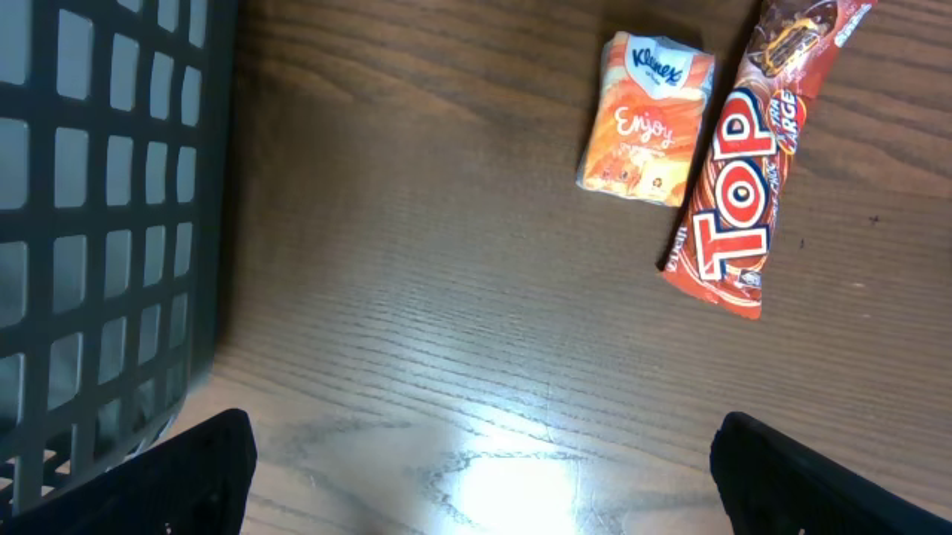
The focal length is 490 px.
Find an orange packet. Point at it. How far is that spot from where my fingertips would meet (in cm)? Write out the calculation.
Where the fingertips would meet: pixel (475, 438), depth ≈ 9.5 cm
Orange packet: pixel (656, 72), depth ≈ 22.3 cm
Ahead = object depth - fingertip depth = 22.3 - 9.5 = 12.8 cm
Right of the fingertips ≈ 8.3 cm
Down from the fingertips ≈ -12.5 cm
Straight-line distance = sqrt(ahead^2 + right^2 + down^2) = sqrt(12.8^2 + 8.3^2 + (-12.5)^2) = 19.7 cm
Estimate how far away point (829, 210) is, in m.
0.256
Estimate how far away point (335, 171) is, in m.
0.275
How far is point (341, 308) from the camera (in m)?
0.286
